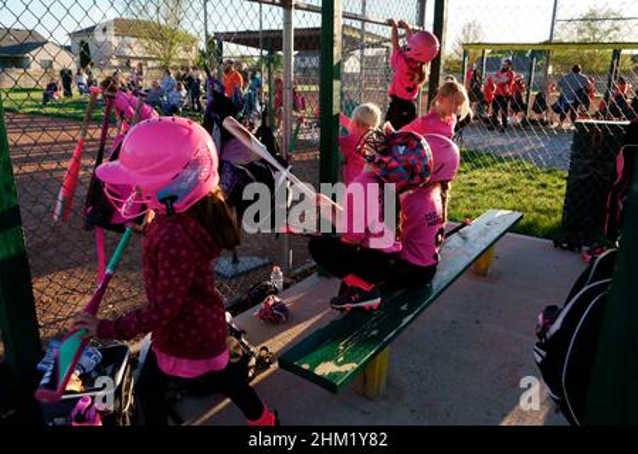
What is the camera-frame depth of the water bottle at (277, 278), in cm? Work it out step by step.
Edges: (278, 265), (278, 291)
Real size across the view ≈ 20.8 cm
Apparent size = 291 − 265 = 26 px
Focal length ≈ 490 px
Distance from the camera = focal length × real size ÷ apparent size = 490 × 20.8 ÷ 26 = 392.0 cm
